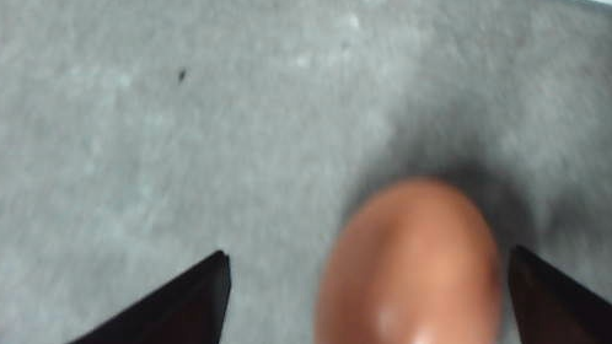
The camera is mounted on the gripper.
* **the egg near [408, 301] target offset from fingertips (centimeters; positive means right and down and forward):** (0.8, 0.5, -0.5)
